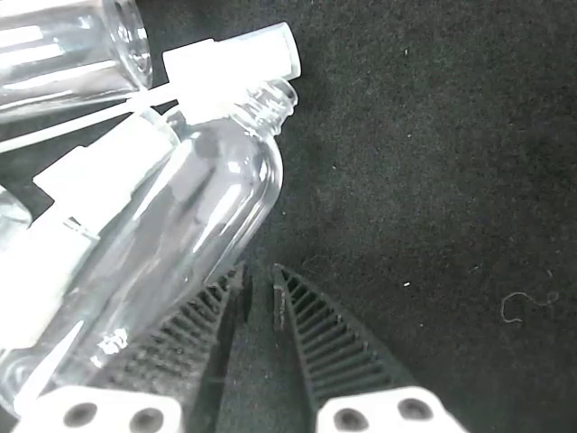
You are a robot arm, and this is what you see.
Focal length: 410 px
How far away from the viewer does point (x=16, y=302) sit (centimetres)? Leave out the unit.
12.8
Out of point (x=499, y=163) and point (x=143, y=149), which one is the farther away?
point (x=499, y=163)
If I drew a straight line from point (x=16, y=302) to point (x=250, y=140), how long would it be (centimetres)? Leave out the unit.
9.0
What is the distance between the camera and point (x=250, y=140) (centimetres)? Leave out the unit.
14.1
